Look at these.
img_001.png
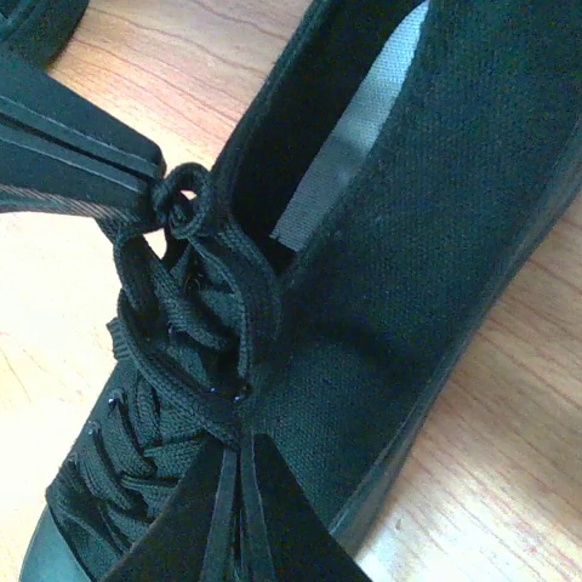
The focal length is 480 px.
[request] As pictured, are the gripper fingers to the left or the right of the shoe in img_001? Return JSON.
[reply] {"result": "left"}
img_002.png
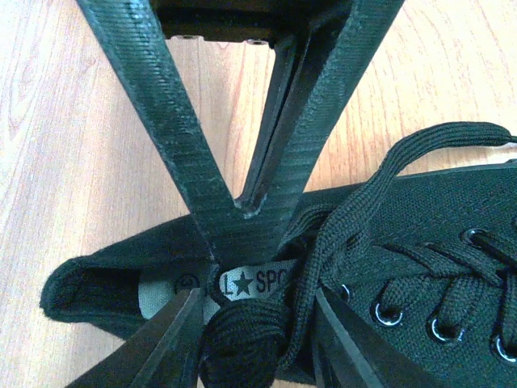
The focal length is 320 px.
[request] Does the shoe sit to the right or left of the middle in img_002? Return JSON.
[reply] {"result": "right"}
